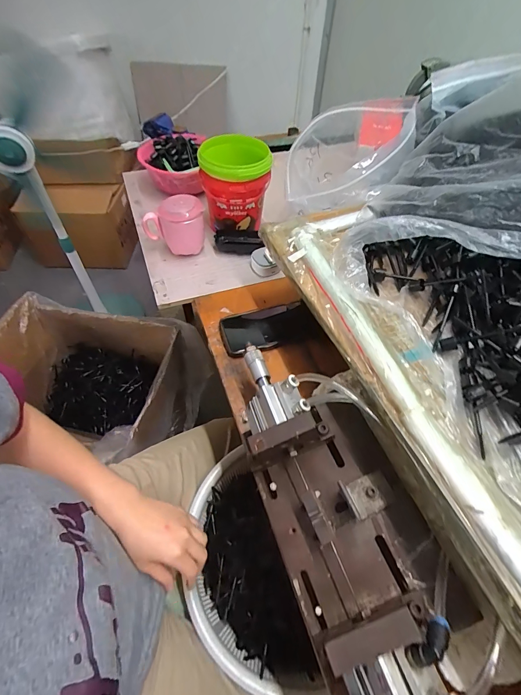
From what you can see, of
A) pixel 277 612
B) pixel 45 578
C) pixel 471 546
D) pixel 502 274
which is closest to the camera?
pixel 45 578

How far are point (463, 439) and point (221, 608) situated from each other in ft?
1.517

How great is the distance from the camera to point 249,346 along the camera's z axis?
1.477 feet

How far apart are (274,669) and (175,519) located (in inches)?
10.97

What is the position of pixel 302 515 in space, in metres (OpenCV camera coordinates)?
(0.046, 0.185, 0.372)

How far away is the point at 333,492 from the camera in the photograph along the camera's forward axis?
1.228 ft

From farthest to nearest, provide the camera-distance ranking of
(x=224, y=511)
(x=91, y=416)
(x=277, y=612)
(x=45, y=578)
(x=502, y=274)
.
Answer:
1. (x=91, y=416)
2. (x=224, y=511)
3. (x=277, y=612)
4. (x=502, y=274)
5. (x=45, y=578)

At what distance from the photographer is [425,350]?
1.221ft

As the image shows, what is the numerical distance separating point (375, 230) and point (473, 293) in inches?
5.16

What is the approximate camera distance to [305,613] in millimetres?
327

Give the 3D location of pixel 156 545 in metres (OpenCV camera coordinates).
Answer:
(-0.122, 0.233, 0.397)

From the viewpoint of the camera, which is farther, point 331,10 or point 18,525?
point 331,10

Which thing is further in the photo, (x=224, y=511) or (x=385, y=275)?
(x=224, y=511)

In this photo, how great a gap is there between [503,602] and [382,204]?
1.441ft

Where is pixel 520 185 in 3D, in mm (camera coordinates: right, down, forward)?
(265, -165, 346)

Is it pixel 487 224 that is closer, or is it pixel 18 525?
pixel 18 525

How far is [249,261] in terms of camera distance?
0.656 m

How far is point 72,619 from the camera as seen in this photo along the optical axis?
0.734 feet

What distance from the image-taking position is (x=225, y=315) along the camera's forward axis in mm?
574

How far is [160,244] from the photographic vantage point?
2.251 ft

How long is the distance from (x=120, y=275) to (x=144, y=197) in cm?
100.6

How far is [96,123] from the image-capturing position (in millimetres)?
1433

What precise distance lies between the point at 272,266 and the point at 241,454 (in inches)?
13.74
